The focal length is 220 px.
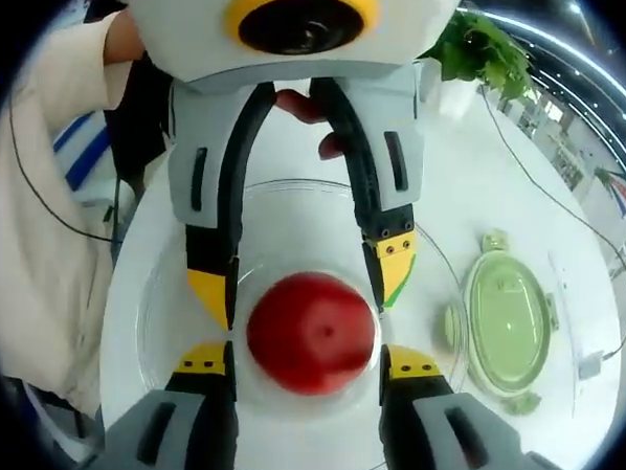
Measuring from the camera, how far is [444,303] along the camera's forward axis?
0.158 metres

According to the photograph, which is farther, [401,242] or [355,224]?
[355,224]

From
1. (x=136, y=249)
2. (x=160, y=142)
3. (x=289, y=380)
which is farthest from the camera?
(x=160, y=142)

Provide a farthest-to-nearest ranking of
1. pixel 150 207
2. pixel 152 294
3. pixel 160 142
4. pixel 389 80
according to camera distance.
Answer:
pixel 160 142 > pixel 150 207 > pixel 152 294 > pixel 389 80

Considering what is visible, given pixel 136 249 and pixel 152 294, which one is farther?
pixel 136 249

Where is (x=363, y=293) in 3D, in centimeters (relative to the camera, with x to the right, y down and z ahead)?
(3.9, 4.5, 16.3)

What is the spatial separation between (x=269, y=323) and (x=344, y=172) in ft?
0.618

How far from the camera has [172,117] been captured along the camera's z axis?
7.0cm

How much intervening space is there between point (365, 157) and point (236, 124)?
2.24 inches

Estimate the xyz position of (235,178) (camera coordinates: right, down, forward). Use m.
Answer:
(-0.034, -0.025, 0.092)

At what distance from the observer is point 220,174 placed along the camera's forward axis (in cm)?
8.6

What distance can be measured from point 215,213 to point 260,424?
0.134m

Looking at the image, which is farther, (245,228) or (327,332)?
(245,228)

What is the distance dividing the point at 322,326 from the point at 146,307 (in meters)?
0.150

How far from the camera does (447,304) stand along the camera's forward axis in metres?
0.157

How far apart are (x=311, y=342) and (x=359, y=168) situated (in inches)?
3.25

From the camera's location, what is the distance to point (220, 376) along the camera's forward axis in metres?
0.068

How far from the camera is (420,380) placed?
6.7 centimetres

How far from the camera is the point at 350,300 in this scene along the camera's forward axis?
11.1 centimetres

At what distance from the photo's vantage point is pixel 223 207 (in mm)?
95

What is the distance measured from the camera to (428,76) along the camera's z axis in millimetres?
355

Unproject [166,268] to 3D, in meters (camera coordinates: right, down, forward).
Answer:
(-0.127, 0.028, 0.161)

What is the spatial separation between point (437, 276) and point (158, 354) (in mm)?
239
